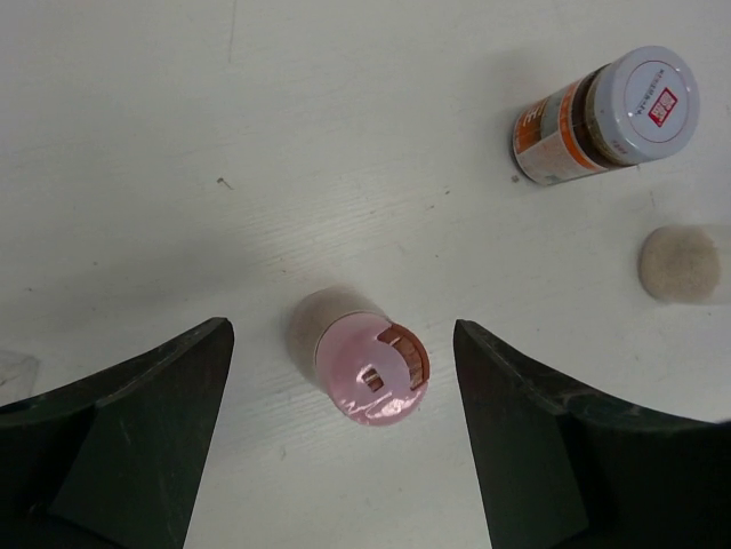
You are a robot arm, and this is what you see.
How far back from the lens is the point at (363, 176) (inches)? Roughly 11.9 in from the viewpoint.
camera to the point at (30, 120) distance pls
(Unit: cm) That's 25.4 cm.
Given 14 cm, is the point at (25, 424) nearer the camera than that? Yes
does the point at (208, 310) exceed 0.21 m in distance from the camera Yes
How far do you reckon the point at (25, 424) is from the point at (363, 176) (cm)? Around 26.1 cm.
